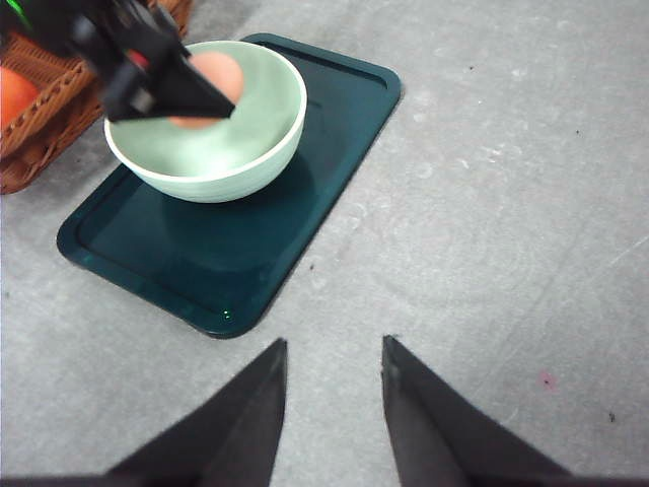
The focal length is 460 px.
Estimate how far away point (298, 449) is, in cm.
25.3
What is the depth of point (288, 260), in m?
0.307
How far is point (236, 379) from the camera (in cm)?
9.9
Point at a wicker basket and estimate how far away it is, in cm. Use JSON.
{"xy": [66, 106], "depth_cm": 34.6}
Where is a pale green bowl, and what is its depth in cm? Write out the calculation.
Pixel: (224, 161)
Opposite edges: (151, 184), (288, 62)
Size in the image = √((288 − 151)² + (184 − 62)²) = 183 px
Physical size ≈ 12.9 cm
Distance = focal length × physical size / size in the image = 460 × 12.9 / 183 = 32.4 cm
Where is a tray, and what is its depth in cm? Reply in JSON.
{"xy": [213, 264], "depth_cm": 31.0}
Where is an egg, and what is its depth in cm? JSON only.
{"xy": [217, 66], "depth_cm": 31.1}
